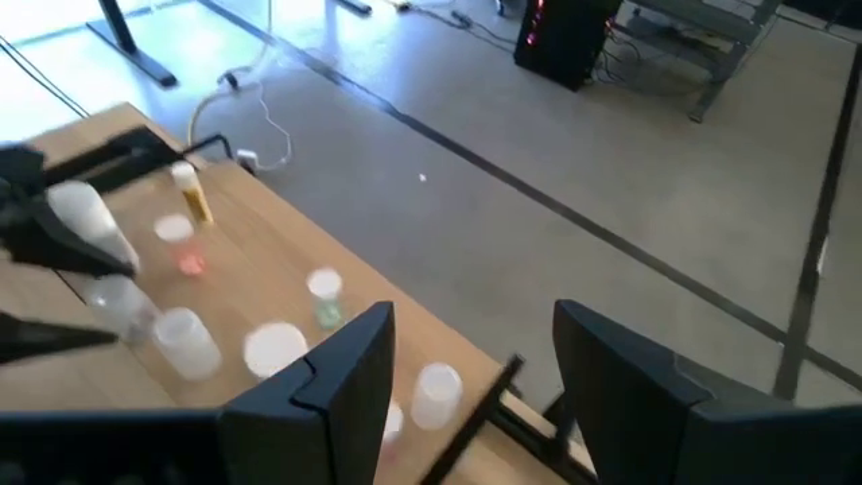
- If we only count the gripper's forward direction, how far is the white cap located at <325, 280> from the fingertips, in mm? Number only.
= 220
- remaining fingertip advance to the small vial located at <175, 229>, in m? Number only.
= 0.249
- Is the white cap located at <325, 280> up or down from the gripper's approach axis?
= down
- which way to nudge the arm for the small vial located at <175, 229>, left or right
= left
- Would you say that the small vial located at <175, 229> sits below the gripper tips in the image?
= no
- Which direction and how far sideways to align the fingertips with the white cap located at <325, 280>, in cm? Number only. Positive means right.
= -10.3
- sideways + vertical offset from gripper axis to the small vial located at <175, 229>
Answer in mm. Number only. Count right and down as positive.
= (-234, 61)
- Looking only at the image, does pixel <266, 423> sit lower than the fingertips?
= yes
